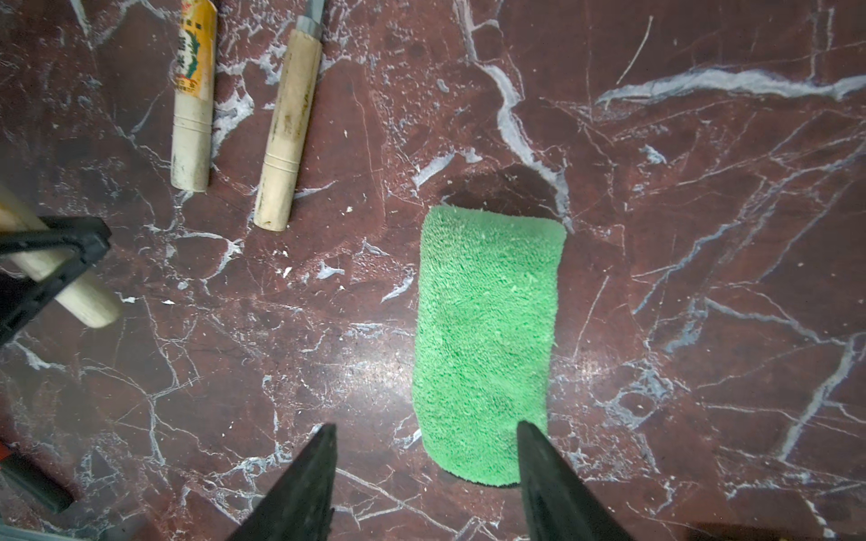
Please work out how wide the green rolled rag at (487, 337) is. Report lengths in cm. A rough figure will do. Roughly 8 cm.
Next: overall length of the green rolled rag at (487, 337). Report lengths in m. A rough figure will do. Roughly 0.16 m.
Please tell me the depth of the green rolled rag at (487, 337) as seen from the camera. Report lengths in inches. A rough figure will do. Roughly 7 in.
